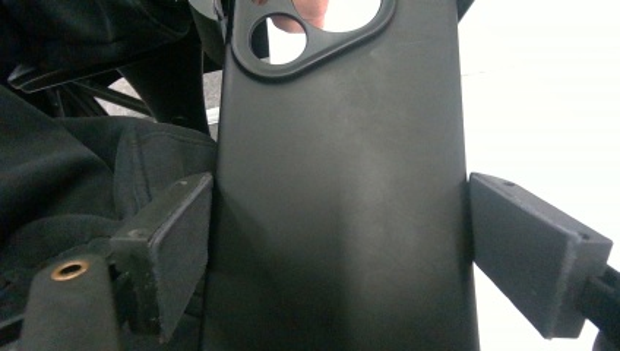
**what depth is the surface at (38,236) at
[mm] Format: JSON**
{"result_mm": 174}

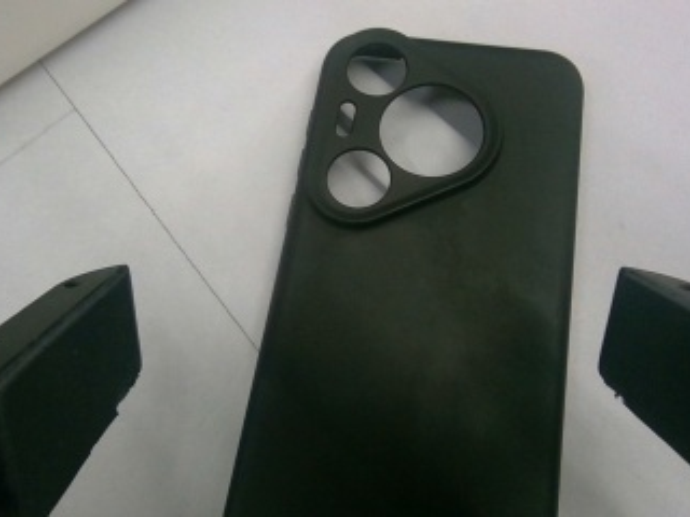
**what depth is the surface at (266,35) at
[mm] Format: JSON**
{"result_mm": 159}

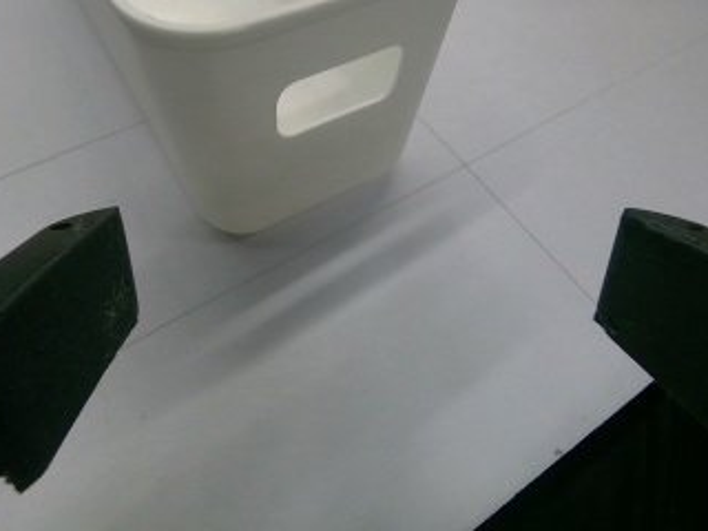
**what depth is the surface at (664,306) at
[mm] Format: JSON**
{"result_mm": 78}

